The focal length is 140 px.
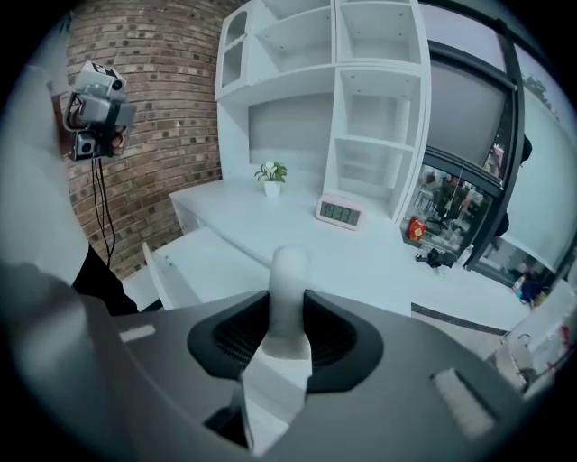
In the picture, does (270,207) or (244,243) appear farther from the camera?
(270,207)

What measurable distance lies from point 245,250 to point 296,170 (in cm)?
66.5

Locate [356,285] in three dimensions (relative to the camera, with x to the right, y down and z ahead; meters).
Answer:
(0.115, 0.100, 0.209)

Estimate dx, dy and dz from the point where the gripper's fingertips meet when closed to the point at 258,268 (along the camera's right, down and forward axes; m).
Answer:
(-0.080, 0.062, 0.260)

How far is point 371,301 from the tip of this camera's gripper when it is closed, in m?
0.170

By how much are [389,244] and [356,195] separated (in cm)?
38.4

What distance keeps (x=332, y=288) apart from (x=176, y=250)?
1.495 ft

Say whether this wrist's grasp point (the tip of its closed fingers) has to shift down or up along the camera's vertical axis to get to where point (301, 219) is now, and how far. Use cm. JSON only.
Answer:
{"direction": "up", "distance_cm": 7.7}

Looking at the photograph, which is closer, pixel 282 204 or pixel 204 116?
pixel 282 204

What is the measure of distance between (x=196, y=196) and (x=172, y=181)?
13.46 inches

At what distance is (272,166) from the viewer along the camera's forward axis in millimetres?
497

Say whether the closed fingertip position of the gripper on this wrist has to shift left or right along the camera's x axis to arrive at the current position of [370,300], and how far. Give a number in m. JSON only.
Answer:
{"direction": "right", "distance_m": 0.135}

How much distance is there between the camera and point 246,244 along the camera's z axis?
0.958ft

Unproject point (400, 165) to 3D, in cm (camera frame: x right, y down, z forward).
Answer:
(46.6, -26.0, 44.4)

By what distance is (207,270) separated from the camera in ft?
1.084

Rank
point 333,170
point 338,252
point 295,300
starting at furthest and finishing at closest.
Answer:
point 333,170 > point 338,252 > point 295,300

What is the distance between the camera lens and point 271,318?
0.103 m

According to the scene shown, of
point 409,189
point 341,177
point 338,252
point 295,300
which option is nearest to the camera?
point 295,300

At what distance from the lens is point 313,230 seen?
35.1 cm

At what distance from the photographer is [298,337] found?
0.101 meters

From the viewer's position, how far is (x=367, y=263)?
0.254m

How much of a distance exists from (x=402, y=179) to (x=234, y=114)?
1014 millimetres

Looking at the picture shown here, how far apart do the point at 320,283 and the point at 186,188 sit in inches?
39.16

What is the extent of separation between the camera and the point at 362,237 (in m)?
0.331

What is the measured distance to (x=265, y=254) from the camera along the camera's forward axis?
26.7cm

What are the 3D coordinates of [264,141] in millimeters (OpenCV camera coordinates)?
(-181, -633, 888)

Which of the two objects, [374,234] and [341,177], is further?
[341,177]
